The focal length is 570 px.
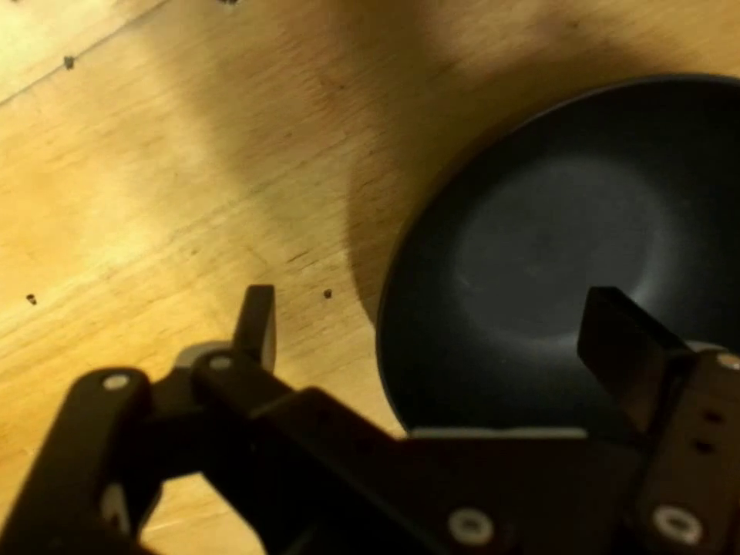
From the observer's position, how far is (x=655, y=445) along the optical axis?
0.09 meters

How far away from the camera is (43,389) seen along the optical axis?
0.907 feet

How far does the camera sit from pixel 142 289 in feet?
0.84

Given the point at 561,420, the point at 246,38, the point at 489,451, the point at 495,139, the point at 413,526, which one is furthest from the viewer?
the point at 561,420

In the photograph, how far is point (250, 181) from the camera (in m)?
0.24

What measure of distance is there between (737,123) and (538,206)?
7.4cm

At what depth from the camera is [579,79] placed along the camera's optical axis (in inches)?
8.95

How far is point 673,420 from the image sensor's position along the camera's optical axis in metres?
0.09

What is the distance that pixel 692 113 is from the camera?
0.20 meters

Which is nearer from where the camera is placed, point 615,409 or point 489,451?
point 489,451

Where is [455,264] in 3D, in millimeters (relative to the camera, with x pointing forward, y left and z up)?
(256, -38, 6)

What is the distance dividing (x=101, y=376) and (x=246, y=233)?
0.495 feet

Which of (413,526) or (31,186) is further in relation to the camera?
(31,186)

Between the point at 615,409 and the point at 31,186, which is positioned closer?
the point at 31,186

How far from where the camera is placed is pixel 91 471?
0.08 metres

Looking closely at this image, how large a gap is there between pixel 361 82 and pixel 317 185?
4.5cm

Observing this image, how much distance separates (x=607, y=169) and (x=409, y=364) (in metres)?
0.11

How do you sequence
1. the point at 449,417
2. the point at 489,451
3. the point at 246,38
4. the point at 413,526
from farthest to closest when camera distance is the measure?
the point at 449,417, the point at 246,38, the point at 489,451, the point at 413,526

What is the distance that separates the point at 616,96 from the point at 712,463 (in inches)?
5.26

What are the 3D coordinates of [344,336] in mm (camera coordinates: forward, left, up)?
(272, 13, -28)

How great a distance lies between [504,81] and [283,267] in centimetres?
12.0

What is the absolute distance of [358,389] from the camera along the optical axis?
0.29 metres

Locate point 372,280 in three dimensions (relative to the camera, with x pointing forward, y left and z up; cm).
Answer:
(26.1, -0.1, -0.1)
